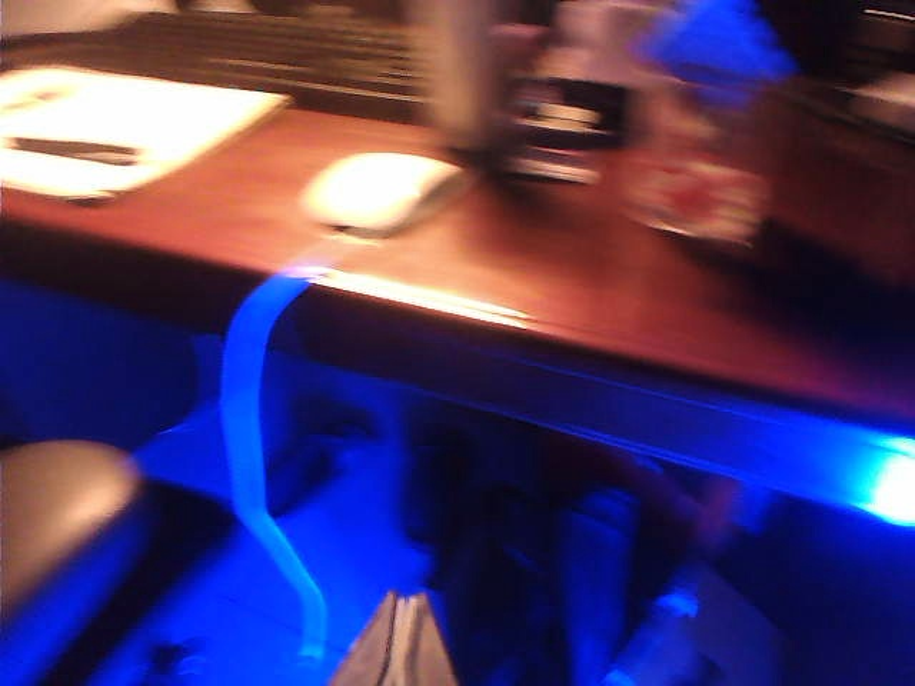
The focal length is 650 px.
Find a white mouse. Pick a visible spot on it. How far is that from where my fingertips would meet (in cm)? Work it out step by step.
Where the fingertips would meet: at (406, 604), depth ≈ 9.5 cm
White mouse: at (369, 193), depth ≈ 43.8 cm
Forward = object depth − fingertip depth = 43.8 − 9.5 = 34.3 cm
Right of the fingertips ≈ -5.8 cm
Down from the fingertips ≈ -14.0 cm
Distance = √(forward² + right² + down²) = √(34.3² + (-5.8)² + (-14.0)²) = 37.5 cm
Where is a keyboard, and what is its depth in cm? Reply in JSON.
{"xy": [340, 63], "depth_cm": 64.4}
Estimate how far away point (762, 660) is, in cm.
76.4
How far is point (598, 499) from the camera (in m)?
0.811
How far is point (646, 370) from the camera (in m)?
0.319
